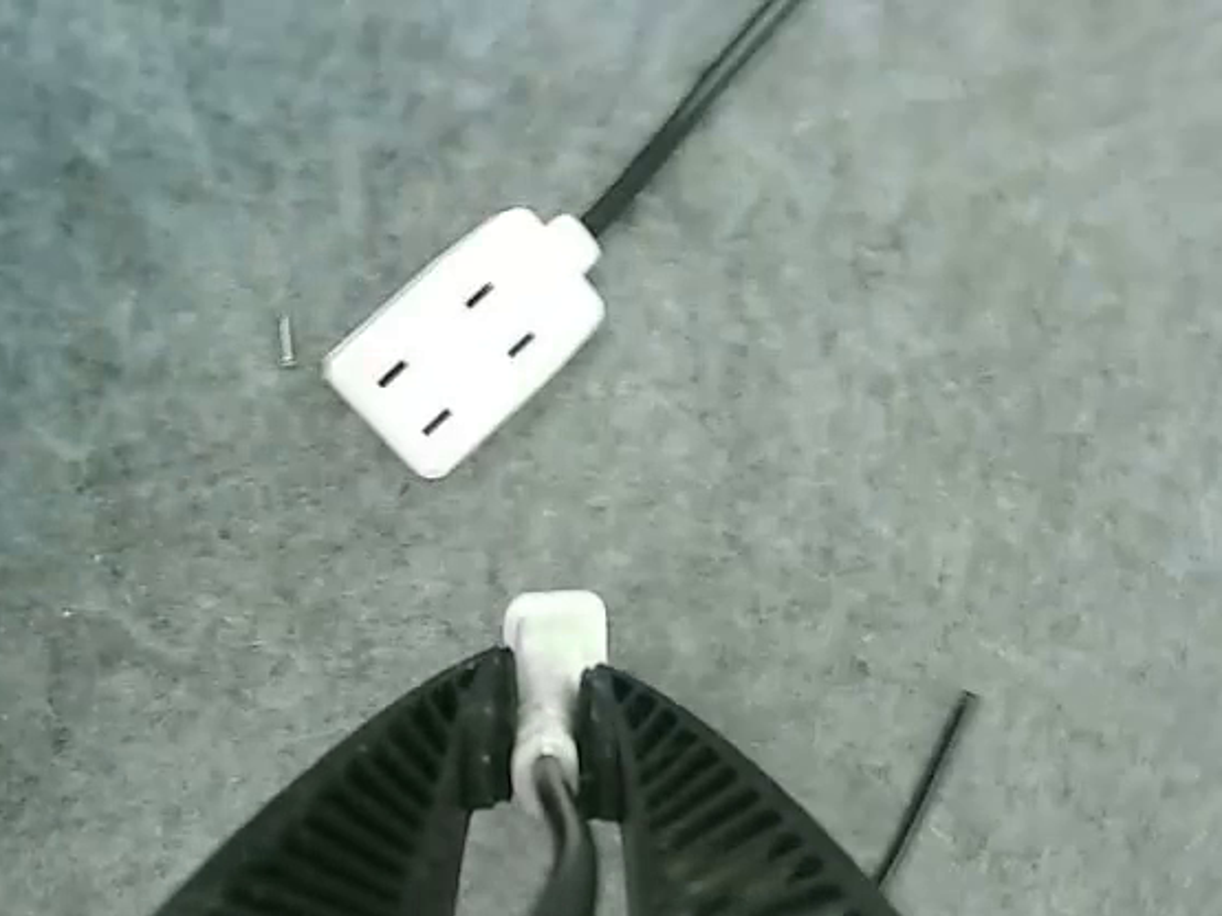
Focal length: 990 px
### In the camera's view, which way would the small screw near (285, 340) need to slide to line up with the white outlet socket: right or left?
right

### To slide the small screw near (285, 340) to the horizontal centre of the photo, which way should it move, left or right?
right

